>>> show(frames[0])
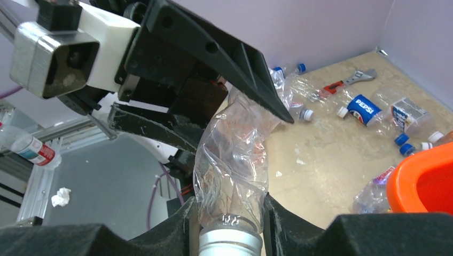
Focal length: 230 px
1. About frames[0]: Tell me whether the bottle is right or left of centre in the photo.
Right.
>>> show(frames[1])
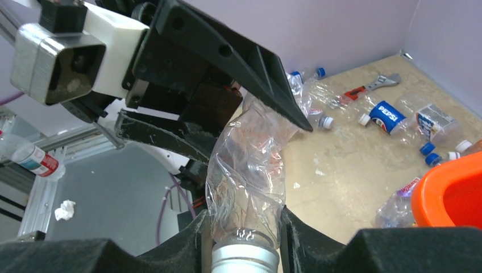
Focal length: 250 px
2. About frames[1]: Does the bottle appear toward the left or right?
Right.
